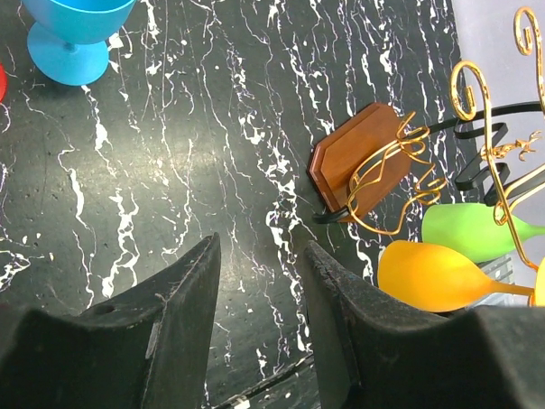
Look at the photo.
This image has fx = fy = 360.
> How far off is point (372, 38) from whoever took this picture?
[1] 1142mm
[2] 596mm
[2] 596mm
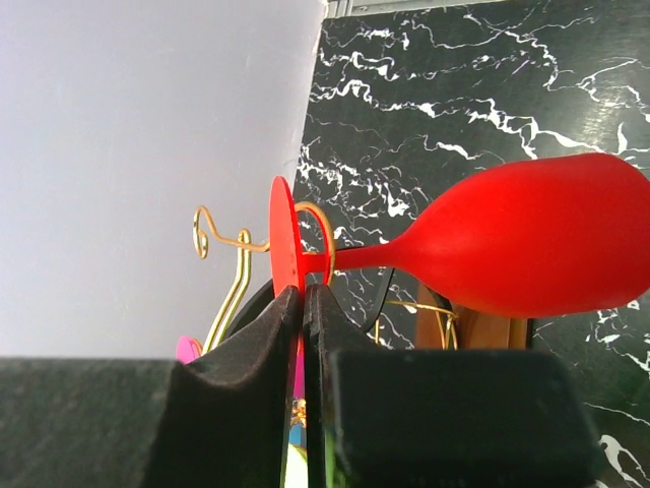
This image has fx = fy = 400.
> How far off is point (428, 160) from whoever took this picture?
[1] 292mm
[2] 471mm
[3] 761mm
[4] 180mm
[2] 471mm
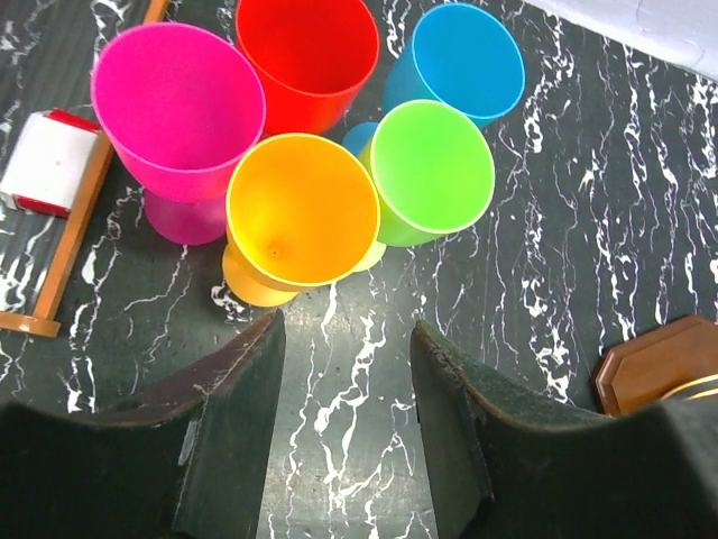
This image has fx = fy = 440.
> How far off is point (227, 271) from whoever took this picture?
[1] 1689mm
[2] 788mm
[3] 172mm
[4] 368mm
[4] 368mm
